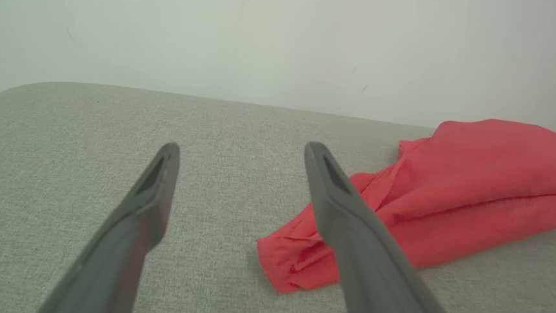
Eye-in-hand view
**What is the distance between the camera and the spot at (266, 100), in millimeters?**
About 623 millimeters.

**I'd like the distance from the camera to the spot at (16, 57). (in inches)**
About 20.3 inches.

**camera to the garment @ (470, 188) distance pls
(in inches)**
About 10.5 inches.

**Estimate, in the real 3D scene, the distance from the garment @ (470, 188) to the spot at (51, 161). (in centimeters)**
About 35.4 centimeters.

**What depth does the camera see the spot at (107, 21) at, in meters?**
About 0.505 meters.

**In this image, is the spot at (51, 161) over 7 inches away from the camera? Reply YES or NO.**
YES.

